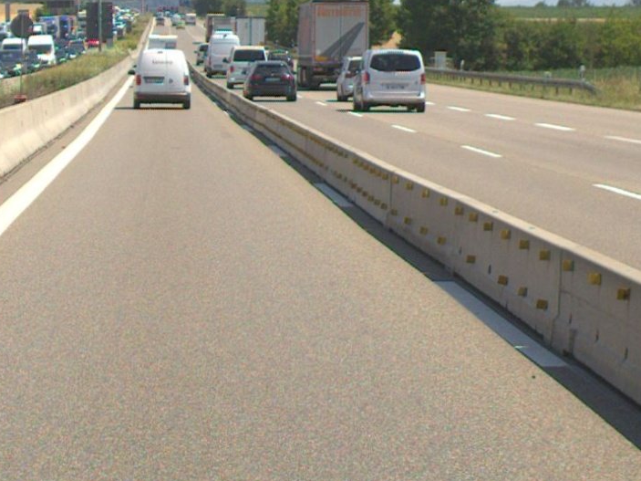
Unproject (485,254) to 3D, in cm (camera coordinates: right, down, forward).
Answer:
(119, 10, 2256)

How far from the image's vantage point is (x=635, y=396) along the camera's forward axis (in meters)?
14.8

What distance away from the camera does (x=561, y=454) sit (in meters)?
12.6

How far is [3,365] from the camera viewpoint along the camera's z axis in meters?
16.2

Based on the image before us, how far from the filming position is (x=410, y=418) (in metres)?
13.8

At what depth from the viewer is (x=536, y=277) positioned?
19.4 metres

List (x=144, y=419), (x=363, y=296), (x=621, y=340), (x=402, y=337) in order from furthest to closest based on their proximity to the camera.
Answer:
(x=363, y=296)
(x=402, y=337)
(x=621, y=340)
(x=144, y=419)

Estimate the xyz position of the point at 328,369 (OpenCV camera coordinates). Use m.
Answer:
(0.04, 0.65, 16.04)

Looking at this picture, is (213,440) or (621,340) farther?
(621,340)

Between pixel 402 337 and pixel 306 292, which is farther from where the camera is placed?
pixel 306 292

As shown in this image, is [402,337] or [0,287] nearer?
[402,337]

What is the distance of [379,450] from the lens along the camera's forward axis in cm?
1261

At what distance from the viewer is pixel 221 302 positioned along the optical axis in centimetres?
2050

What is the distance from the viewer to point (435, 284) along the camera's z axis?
72.9 feet

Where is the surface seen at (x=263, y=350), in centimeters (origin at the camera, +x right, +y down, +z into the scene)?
(-31, 59, 1700)

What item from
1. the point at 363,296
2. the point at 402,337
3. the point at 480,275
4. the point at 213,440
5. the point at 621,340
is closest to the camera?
the point at 213,440

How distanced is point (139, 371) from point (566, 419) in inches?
108

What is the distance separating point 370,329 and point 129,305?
216cm

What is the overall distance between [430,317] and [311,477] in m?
7.43

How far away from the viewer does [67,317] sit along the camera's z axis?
1910 centimetres

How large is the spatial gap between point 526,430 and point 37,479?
2599mm

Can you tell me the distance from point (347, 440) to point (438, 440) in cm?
37

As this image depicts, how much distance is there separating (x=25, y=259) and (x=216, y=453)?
12452 millimetres
